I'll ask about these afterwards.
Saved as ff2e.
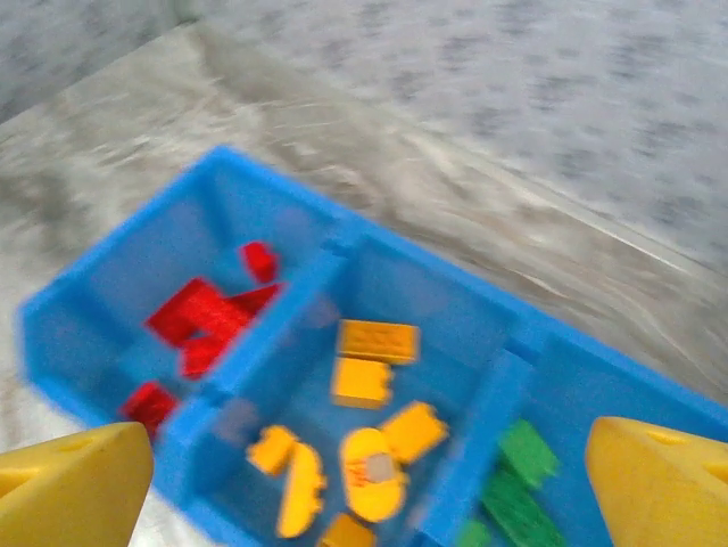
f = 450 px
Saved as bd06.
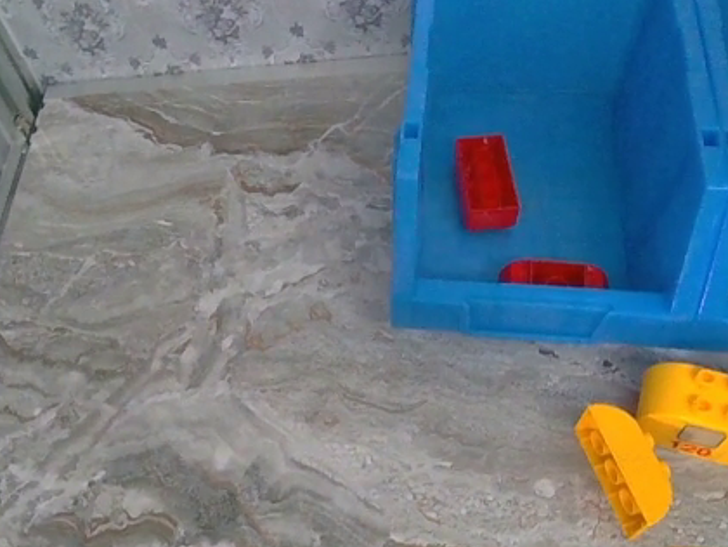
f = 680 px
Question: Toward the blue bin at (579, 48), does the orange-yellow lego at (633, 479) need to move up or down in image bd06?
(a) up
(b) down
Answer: a

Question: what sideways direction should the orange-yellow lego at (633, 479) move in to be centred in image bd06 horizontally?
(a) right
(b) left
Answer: b

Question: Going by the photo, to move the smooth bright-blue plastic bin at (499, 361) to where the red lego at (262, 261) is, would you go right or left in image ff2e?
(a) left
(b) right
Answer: a

